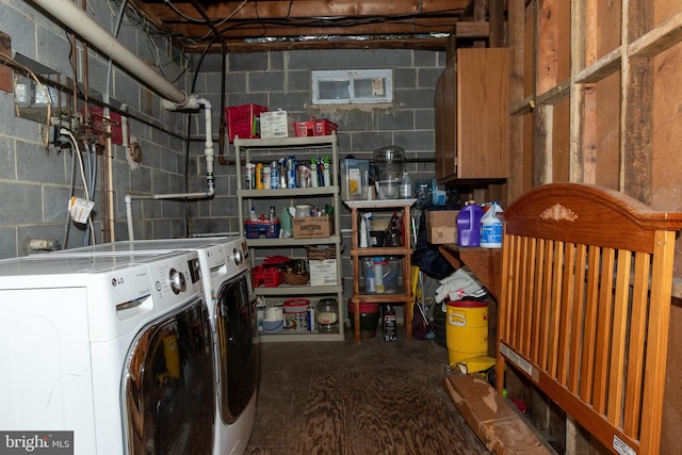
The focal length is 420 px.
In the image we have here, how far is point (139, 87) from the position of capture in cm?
274

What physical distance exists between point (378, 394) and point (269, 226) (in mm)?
1588

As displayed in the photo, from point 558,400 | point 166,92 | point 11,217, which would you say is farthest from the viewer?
point 166,92

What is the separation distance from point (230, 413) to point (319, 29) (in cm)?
287

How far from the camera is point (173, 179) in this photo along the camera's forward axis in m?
3.33

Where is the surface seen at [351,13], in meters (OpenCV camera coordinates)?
(0.07, -1.57, 3.07)

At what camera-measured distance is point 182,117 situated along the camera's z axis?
3.51 metres

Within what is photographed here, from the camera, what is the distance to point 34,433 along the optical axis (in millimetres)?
917

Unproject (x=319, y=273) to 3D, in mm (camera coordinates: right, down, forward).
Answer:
(-174, 364, 3336)

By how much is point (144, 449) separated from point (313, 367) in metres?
1.89

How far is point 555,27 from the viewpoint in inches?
71.2

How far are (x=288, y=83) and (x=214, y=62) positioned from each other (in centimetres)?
66

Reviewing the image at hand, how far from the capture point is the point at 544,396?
6.29ft

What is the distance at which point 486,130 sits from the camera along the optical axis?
240cm

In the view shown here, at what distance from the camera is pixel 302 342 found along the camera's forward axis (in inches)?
130

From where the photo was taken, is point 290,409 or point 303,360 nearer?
point 290,409

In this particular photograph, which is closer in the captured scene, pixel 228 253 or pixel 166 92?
pixel 228 253

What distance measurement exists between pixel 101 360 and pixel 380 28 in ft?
10.3

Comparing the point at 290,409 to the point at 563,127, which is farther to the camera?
the point at 290,409

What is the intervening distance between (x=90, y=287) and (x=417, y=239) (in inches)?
112

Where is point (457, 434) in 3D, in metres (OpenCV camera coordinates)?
(0.53, 0.95, 1.92)

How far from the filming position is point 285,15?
3086 mm

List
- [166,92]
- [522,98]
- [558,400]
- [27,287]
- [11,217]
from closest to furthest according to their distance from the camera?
[27,287] < [558,400] < [11,217] < [522,98] < [166,92]
